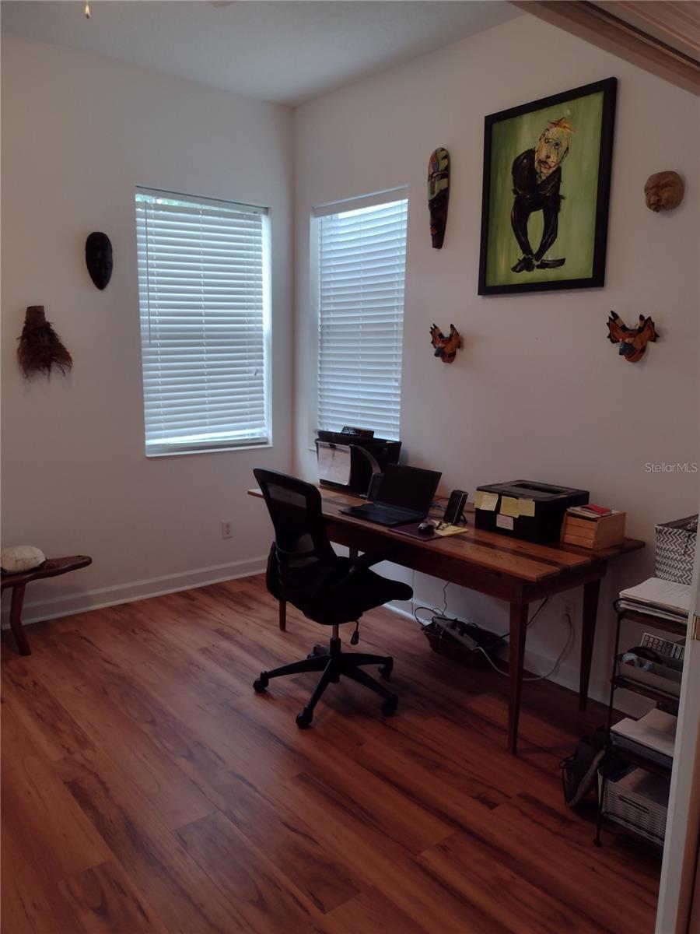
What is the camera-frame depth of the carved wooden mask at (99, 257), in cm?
403.0
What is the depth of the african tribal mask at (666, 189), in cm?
281.4
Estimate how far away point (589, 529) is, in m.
2.95
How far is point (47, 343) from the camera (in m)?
3.83
